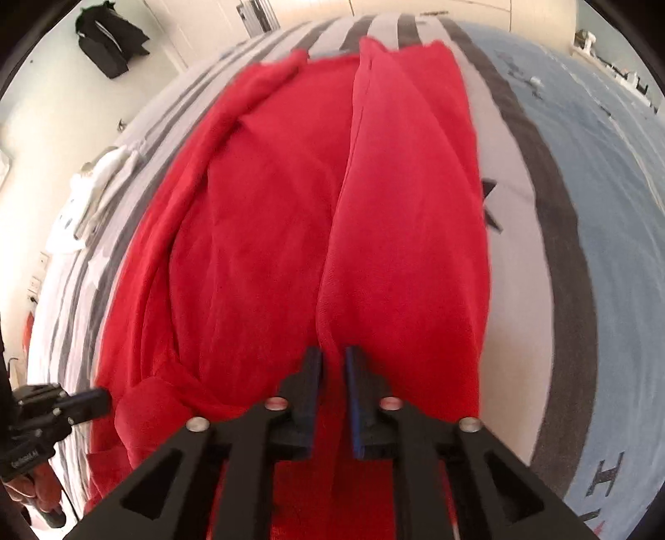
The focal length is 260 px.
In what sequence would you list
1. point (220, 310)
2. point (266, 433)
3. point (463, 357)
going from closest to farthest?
point (266, 433)
point (463, 357)
point (220, 310)

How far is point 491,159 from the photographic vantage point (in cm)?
16.9

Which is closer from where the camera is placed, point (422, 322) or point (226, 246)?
point (422, 322)

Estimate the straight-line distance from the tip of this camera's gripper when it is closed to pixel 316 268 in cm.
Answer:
4.7

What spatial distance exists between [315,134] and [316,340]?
0.492ft

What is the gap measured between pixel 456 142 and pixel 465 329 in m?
0.130

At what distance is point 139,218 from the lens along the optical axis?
0.882 ft

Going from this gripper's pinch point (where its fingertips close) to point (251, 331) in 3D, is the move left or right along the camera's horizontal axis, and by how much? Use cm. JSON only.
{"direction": "left", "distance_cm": 4.3}

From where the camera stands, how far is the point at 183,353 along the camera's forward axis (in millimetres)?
135

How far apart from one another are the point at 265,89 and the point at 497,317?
0.989 ft

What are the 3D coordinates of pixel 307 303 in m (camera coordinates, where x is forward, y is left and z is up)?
(0.130, 0.012, -0.010)

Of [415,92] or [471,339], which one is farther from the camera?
[415,92]

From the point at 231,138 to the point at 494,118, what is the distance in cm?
26.8

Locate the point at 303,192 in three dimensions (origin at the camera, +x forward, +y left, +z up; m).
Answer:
(0.153, 0.018, 0.058)

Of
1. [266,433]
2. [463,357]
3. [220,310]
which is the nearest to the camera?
[266,433]

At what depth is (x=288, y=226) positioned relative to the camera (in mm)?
149

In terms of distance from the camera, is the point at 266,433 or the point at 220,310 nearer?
the point at 266,433

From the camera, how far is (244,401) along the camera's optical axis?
0.120 m

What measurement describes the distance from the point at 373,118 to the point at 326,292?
119 mm

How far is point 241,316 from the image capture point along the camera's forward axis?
0.437 feet

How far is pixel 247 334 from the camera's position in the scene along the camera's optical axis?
130 mm

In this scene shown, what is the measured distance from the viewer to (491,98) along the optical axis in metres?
0.202

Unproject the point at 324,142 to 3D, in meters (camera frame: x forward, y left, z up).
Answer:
(0.166, 0.005, 0.103)

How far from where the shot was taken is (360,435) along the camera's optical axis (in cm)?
6.4

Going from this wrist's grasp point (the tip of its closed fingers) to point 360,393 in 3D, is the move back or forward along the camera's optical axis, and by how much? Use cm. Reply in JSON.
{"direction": "back", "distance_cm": 4.9}

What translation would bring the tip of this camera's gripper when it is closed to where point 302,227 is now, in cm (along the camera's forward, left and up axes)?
(1.7, 1.8, 7.0)

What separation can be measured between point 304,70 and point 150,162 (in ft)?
0.981
